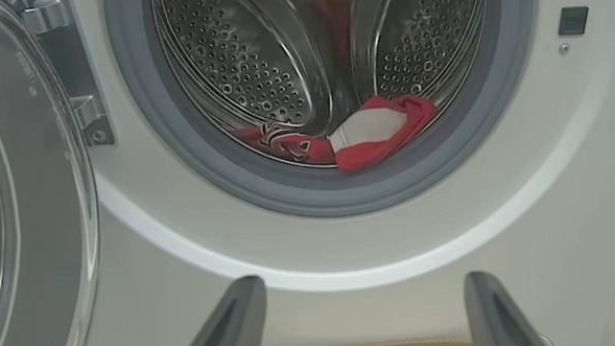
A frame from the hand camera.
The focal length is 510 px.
Input: What is the distance between the camera and the spot at pixel (188, 281)?
Output: 49.9 cm
Input: depth of the spot at pixel (185, 115)
Output: 44.5 cm
Input: What's the depth to the spot at pixel (128, 227)?
Output: 47.2 cm
Input: What distance separates the spot at pixel (438, 138) from the camera?
Output: 44.6 cm
